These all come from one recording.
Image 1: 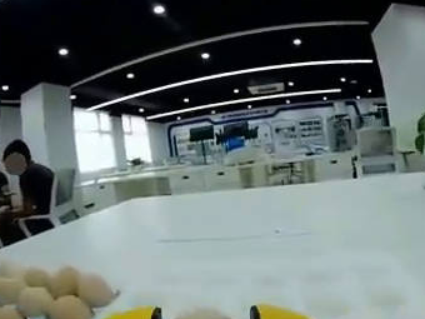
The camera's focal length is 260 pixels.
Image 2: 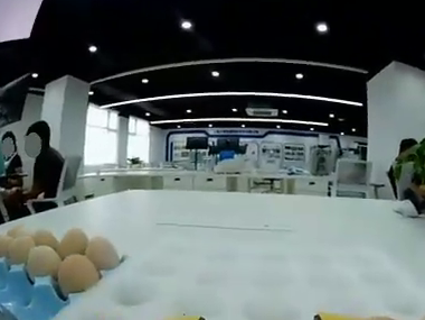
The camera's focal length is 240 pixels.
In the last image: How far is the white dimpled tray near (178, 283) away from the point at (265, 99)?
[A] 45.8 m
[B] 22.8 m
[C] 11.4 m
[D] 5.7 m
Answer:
D
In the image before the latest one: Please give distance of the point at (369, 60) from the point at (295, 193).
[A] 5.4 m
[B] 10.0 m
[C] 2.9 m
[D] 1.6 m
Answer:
A
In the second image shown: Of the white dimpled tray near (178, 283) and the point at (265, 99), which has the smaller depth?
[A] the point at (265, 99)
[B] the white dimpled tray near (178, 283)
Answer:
B
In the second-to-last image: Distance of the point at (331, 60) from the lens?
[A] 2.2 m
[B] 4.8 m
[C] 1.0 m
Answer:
B
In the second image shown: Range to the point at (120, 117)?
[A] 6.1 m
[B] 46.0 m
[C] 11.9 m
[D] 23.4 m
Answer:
A
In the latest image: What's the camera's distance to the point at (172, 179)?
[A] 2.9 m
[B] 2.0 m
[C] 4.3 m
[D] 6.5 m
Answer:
A
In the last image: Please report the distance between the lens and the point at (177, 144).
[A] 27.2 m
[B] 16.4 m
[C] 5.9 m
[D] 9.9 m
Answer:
C
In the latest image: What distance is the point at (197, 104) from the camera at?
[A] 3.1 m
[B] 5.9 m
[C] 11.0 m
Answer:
B
